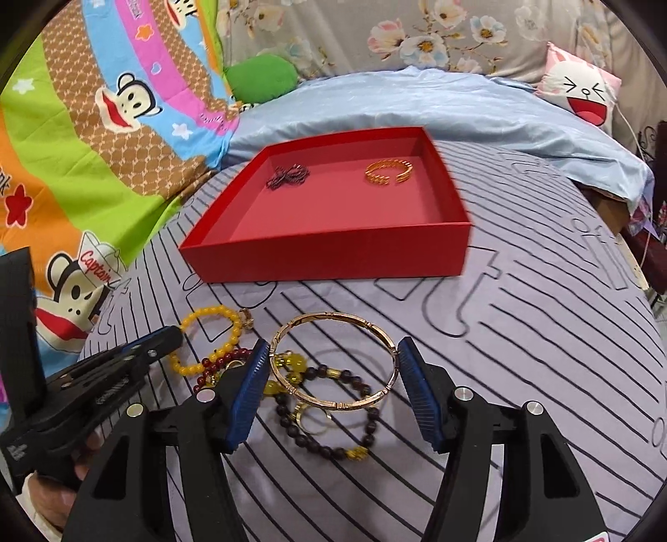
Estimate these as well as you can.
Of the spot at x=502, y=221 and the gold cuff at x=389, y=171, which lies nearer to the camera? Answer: The spot at x=502, y=221
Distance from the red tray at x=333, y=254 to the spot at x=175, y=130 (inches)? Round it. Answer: 23 inches
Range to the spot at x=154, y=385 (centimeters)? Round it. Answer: 17 centimeters
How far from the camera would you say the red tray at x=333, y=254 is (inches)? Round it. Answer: 7 inches
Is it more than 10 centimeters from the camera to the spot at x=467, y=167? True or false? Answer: True
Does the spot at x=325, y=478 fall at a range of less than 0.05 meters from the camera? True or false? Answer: False
